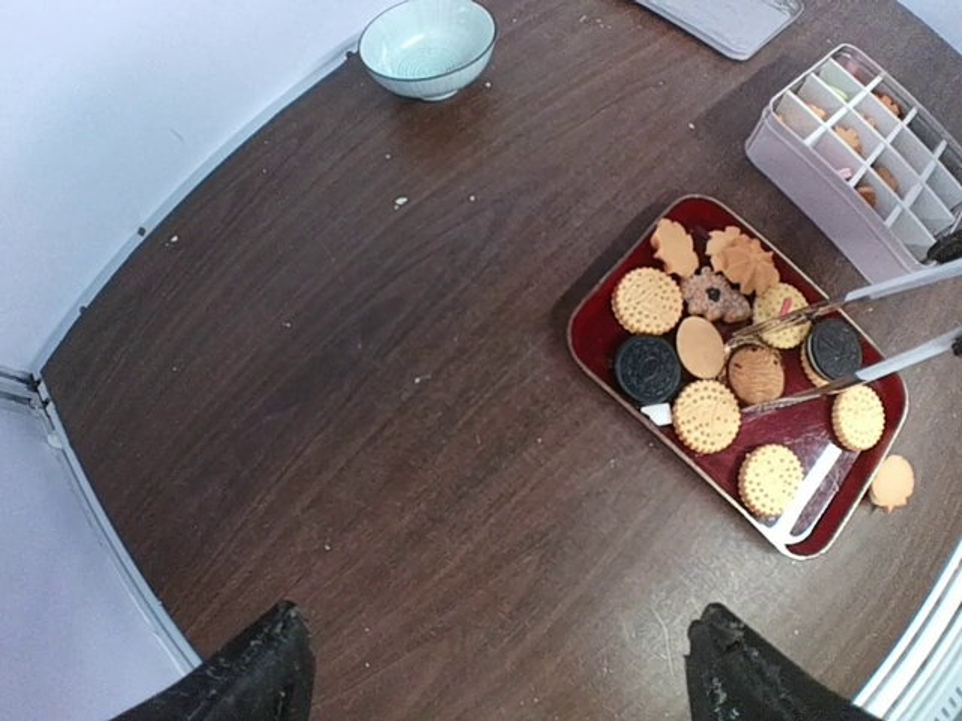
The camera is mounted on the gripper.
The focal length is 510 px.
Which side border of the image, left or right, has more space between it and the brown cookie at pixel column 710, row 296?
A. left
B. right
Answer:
A
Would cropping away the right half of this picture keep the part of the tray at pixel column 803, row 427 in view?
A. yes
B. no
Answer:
B
